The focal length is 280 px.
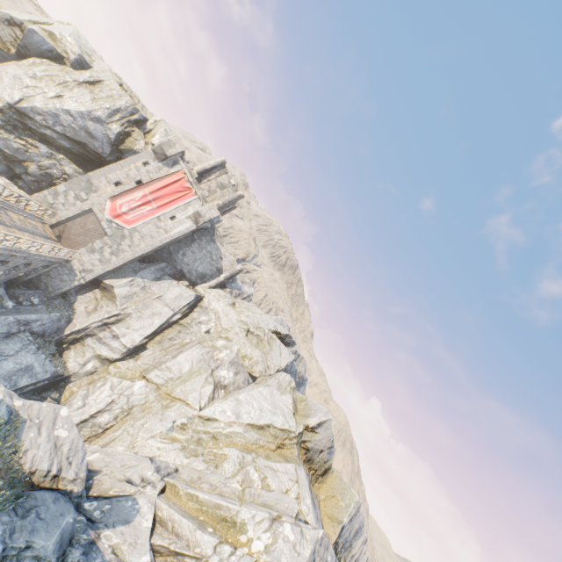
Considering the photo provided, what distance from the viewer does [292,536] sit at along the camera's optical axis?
13000 millimetres

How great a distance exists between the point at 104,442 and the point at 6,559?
36.4ft

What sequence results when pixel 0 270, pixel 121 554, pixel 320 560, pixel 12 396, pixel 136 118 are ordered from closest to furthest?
pixel 121 554 < pixel 12 396 < pixel 320 560 < pixel 0 270 < pixel 136 118

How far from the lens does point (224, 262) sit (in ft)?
113

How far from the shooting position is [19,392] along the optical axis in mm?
19688

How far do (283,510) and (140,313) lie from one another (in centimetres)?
2089

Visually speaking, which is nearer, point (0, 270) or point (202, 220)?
point (0, 270)

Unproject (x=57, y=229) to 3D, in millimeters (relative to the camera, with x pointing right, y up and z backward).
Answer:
(-21163, 4865, -26609)

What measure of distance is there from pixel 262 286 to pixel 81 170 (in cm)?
4647

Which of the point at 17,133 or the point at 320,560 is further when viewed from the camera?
the point at 17,133

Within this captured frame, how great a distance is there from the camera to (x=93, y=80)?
2953cm

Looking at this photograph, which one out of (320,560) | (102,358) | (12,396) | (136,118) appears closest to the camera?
(12,396)

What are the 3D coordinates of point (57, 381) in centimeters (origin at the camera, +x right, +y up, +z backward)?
(-1727, -777, -2172)

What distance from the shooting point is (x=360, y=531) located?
75.2 feet

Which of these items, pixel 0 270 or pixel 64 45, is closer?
pixel 0 270

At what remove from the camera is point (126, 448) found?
17.5 meters

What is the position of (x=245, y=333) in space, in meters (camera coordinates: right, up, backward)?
(-3.84, -5.64, -30.36)

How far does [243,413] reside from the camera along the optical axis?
21.1 meters

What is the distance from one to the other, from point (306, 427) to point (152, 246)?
887 inches

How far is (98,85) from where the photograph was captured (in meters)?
29.8

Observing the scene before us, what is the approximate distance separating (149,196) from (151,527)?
87.6 feet

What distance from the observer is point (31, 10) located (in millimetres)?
56969

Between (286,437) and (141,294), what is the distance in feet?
64.4
